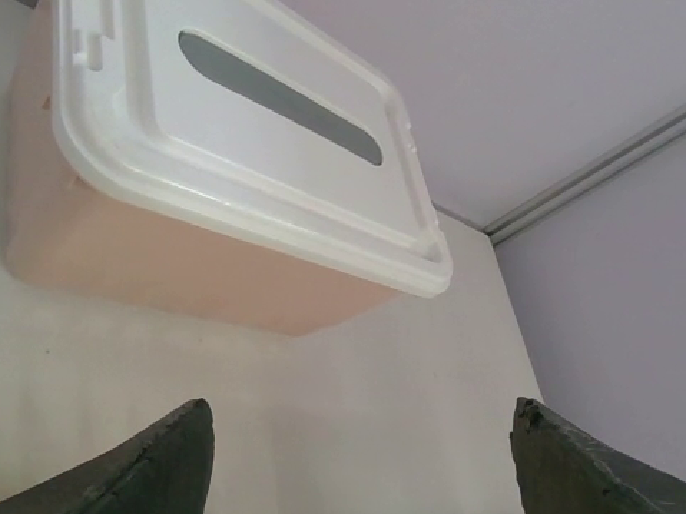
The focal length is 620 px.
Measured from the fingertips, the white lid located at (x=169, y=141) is 21 centimetres away.
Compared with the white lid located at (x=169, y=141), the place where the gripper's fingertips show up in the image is lower.
